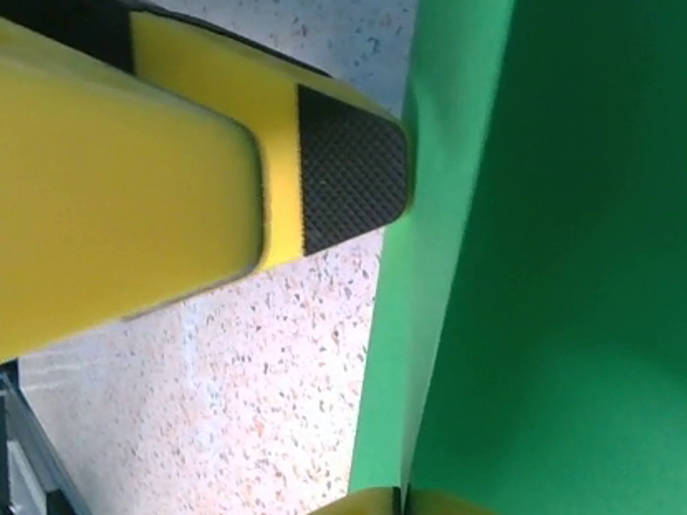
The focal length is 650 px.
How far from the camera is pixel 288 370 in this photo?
8.58 inches

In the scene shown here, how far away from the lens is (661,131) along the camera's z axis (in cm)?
10.5

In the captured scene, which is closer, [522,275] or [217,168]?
[217,168]

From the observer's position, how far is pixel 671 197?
0.343ft

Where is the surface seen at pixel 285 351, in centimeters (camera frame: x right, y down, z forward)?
(-1.9, 3.2, 21.8)

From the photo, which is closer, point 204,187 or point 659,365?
point 204,187

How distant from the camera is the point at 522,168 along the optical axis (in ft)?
0.402

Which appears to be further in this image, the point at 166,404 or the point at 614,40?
the point at 166,404

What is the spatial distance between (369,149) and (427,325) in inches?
2.04

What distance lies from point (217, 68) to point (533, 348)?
0.256 ft

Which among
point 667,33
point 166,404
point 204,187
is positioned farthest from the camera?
point 166,404

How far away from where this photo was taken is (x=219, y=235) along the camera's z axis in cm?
6.6

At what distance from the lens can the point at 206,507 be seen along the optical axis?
0.283m

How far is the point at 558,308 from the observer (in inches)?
4.74

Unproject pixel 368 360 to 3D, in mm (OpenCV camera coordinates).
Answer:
(7, 29, 179)

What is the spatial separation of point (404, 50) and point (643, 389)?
98 mm

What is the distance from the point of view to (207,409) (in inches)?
10.81

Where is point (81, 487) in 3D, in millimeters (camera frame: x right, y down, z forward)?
(-185, 163, 466)

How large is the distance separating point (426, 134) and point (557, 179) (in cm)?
3.7

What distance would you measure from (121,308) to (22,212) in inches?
0.48

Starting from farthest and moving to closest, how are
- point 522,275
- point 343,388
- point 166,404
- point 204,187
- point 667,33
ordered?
point 166,404 > point 343,388 > point 522,275 > point 667,33 > point 204,187

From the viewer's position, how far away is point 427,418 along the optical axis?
0.463ft

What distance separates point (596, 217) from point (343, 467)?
0.117 metres
